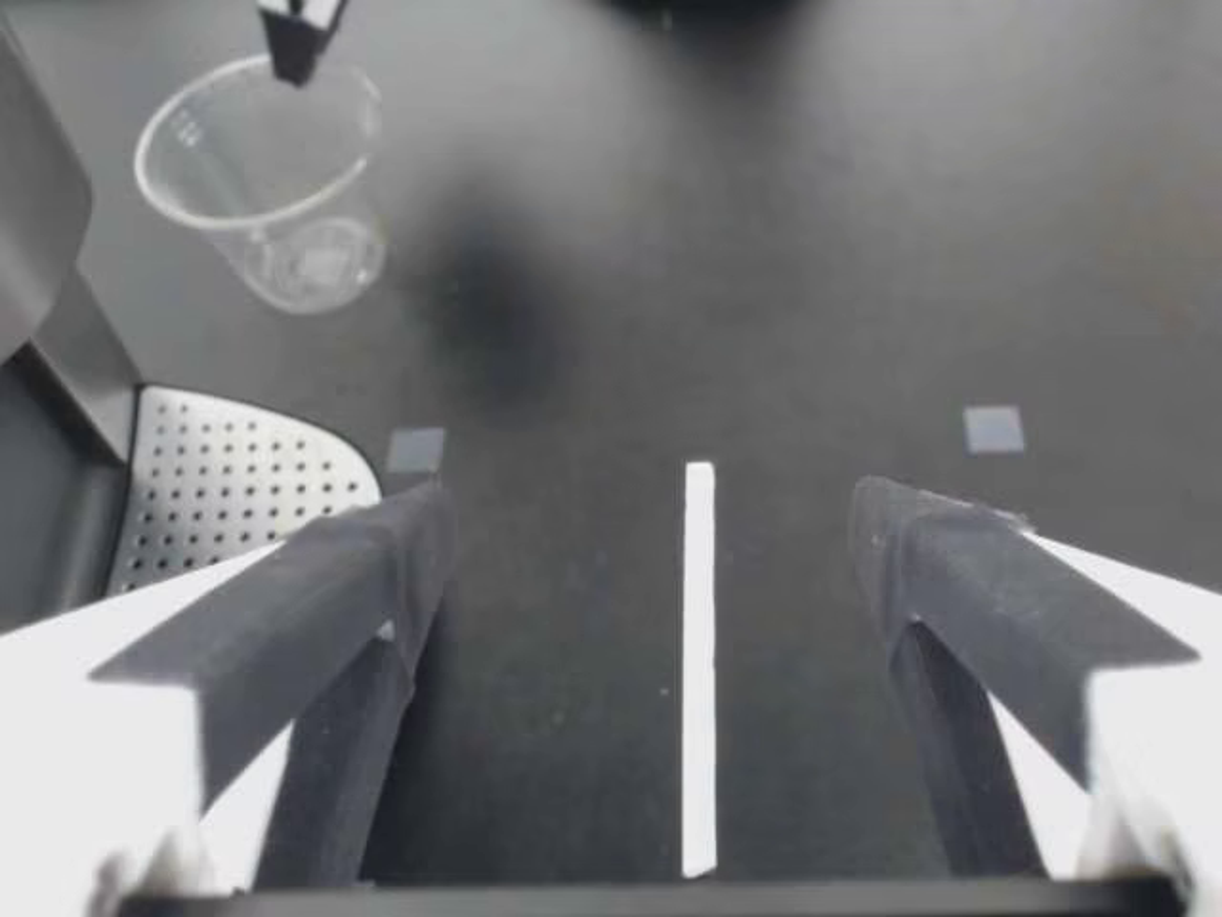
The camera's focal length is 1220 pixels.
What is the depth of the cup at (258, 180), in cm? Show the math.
True size: about 9.2 cm
Edges: (254, 58), (262, 297)
Apparent size = sqrt((262 - 254)^2 + (297 - 58)^2) = 239 px
Depth = focal length * true size / apparent size = 1220 * 9.2 / 239 = 47.0 cm
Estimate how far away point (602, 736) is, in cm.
38.4
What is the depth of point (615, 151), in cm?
52.3
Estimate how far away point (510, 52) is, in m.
0.564
